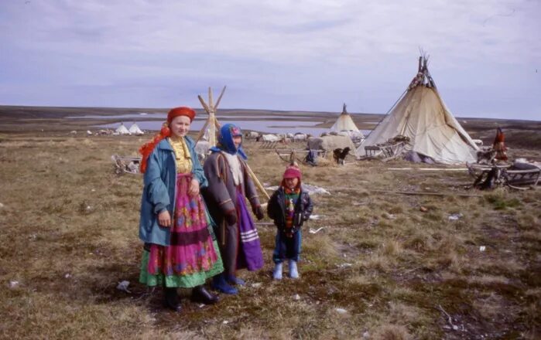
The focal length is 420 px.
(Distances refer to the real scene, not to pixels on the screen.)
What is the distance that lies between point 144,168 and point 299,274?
7.45 ft

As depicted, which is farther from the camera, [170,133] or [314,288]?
[314,288]

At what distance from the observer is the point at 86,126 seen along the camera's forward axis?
65.5 meters

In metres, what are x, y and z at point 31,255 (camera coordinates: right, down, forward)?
(-3.16, 1.13, 5.50)

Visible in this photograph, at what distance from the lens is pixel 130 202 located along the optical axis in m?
8.66

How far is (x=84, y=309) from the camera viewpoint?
3914mm

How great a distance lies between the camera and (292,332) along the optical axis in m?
3.59

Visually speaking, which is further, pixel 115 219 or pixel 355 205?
pixel 355 205

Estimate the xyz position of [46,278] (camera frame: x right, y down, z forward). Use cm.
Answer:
(-255, 124, 475)

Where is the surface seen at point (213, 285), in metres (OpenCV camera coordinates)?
(-0.61, 1.22, 4.41)

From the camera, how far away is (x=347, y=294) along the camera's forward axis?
4414mm

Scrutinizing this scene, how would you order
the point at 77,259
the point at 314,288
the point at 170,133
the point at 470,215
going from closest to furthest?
1. the point at 170,133
2. the point at 314,288
3. the point at 77,259
4. the point at 470,215

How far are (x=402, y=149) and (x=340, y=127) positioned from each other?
1764 centimetres

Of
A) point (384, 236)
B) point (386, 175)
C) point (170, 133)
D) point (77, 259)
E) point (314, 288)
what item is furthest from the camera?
point (386, 175)

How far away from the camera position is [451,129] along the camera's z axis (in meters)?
18.3

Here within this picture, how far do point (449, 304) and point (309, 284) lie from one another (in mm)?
1433

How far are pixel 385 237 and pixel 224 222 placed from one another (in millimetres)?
3320

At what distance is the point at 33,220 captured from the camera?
725 cm

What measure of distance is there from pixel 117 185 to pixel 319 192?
524cm

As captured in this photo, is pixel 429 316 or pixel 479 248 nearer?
pixel 429 316

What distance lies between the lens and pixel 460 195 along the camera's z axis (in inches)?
380

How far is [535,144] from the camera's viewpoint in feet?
93.7

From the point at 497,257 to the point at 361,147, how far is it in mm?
14140
